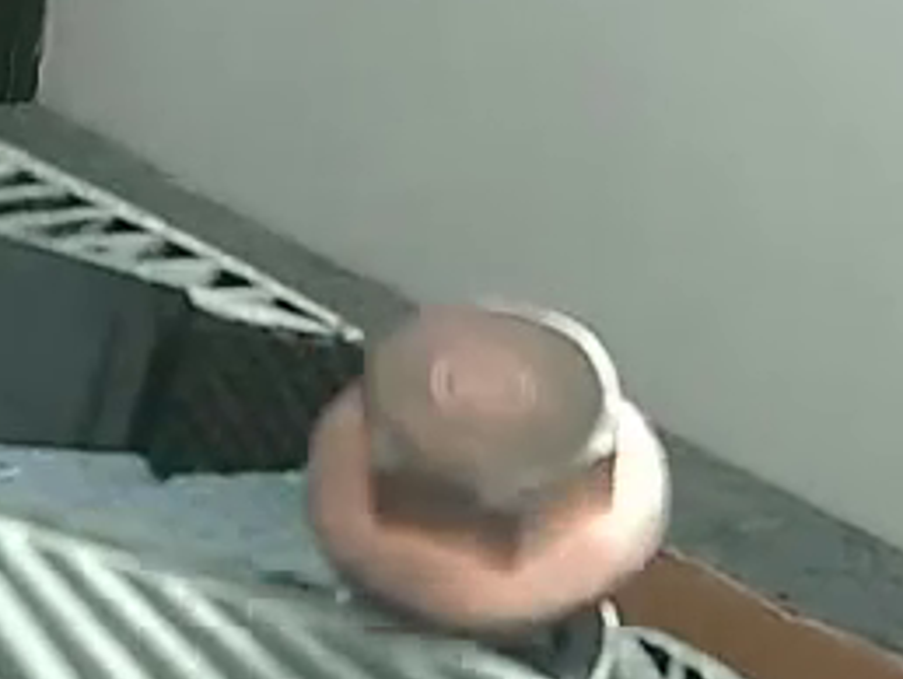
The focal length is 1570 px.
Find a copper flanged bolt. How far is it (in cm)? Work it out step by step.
Location: (488, 488)
Opposite edges: (332, 562), (617, 391)
Size in the image = √((617 − 332)² + (562 − 391)²) = 332 px
Actual size ≈ 2.3 cm
Depth = focal length × actual size / size in the image = 1570 × 2.3 / 332 = 10.9 cm
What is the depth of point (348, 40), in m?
0.625
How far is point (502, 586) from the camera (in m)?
0.107
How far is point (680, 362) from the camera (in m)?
0.558
